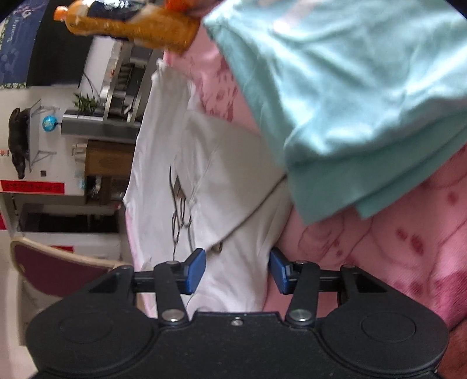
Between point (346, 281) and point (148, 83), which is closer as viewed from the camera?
point (346, 281)

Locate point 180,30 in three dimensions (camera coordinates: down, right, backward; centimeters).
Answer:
(-30.7, -10.4, -29.0)

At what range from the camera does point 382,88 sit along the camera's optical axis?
63 millimetres

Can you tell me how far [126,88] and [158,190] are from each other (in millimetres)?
2066

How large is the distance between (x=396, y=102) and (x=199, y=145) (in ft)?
0.692

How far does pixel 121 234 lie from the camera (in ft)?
9.950

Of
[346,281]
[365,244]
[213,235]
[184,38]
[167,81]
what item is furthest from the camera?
[167,81]

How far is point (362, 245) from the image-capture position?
10.2cm

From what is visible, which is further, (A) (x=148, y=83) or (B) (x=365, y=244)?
(A) (x=148, y=83)

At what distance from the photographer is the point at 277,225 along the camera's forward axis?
15.1cm

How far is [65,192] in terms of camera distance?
221.1 cm

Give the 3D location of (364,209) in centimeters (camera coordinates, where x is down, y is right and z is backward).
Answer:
(0.3, 5.6, -8.5)

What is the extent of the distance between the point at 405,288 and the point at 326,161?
0.255ft

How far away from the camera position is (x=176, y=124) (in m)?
0.320

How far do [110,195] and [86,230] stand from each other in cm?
146.7

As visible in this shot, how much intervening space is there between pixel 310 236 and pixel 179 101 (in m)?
0.291

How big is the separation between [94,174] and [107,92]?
0.897 metres

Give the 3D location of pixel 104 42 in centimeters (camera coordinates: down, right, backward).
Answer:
(-156.1, -131.1, -137.1)

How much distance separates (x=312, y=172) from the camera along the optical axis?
10.0 cm

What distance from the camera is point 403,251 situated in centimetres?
8.2

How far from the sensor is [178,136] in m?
0.311

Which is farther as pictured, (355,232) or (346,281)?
(355,232)

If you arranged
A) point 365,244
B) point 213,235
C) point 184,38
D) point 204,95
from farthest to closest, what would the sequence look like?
point 184,38
point 204,95
point 213,235
point 365,244
